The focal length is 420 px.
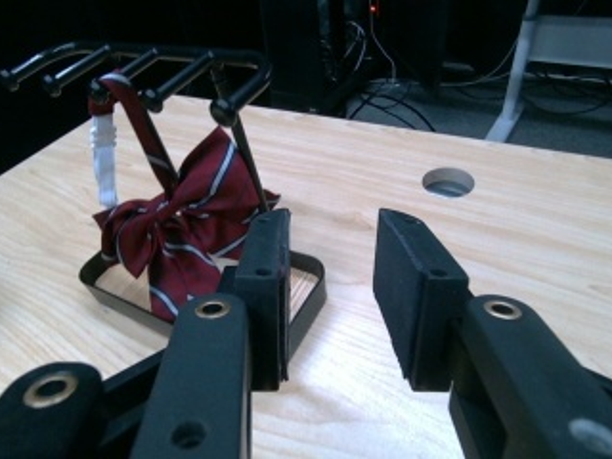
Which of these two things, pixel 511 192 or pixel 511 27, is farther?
pixel 511 27

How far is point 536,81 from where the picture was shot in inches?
71.80

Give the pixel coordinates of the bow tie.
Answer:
[171, 230]

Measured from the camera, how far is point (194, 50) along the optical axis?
23.6 cm

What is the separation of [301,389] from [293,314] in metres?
0.054

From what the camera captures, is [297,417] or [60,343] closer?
[297,417]

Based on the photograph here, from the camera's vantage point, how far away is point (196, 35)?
1478 millimetres

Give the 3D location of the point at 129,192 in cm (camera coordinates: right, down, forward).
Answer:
(-20.7, -4.4, 48.2)

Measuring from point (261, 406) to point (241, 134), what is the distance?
178mm

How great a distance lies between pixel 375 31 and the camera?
1.864m

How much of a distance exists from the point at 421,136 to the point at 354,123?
3.44 inches

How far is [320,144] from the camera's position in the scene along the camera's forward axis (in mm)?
498

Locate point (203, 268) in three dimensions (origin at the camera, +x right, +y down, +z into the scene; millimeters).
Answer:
(-77, 30, 312)

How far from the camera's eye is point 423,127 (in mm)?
1683

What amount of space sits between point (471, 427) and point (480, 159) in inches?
16.19

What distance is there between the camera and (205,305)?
7.1cm

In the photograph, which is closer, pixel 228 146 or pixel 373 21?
pixel 228 146

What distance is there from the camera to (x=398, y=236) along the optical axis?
3.54 inches
